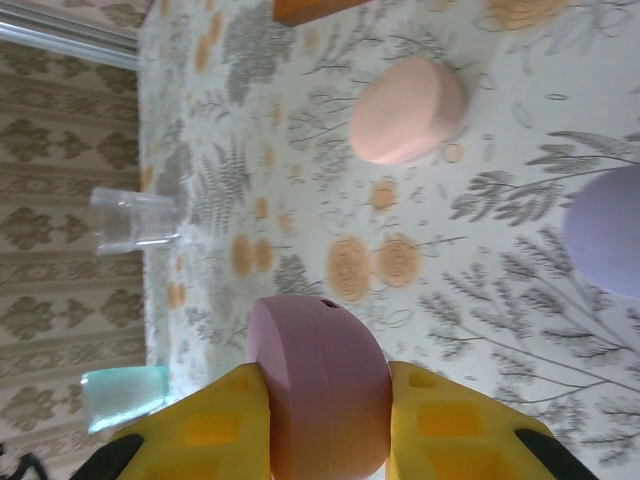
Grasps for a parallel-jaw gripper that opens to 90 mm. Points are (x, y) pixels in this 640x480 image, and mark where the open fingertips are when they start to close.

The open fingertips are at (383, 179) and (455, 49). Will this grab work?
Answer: Yes

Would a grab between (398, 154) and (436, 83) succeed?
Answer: No

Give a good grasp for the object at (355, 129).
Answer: [[389, 52], [438, 193]]

